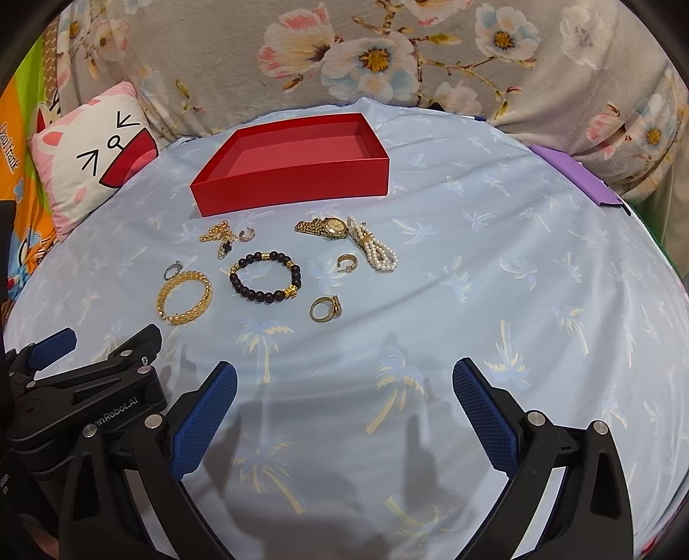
The surface at column 149, row 200 vs the surface at column 410, row 249: how much deeper into the scene is the first?
=> ~0.125 metres.
For this image, determine the depth of the surface at column 448, row 367.
=> ~0.163 metres.
Which is further off, the surface at column 199, row 486 or the surface at column 415, row 98?
=> The surface at column 415, row 98.
